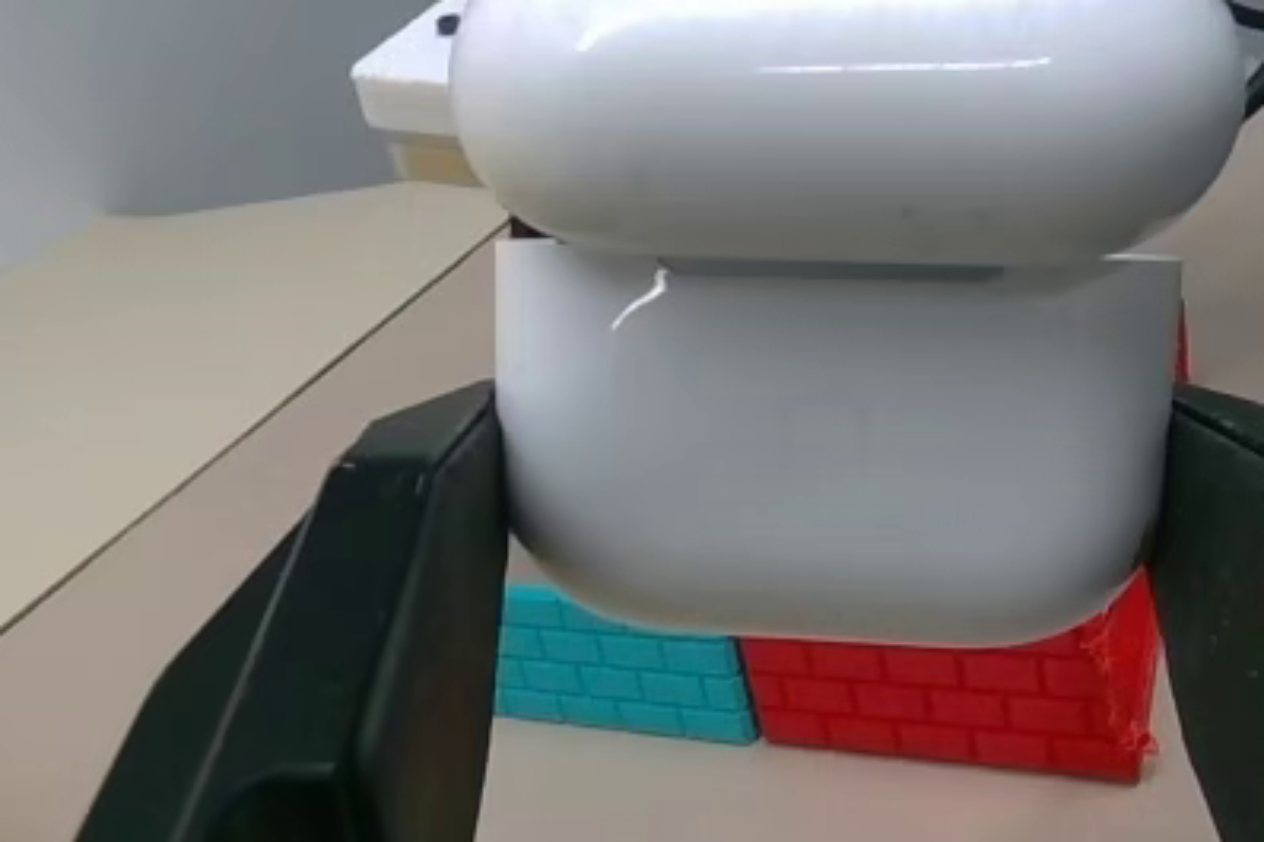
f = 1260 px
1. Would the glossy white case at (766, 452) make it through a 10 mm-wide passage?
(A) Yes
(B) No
B
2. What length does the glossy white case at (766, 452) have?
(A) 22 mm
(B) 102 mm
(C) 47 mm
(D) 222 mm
C
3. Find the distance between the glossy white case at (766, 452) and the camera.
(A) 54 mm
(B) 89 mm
B
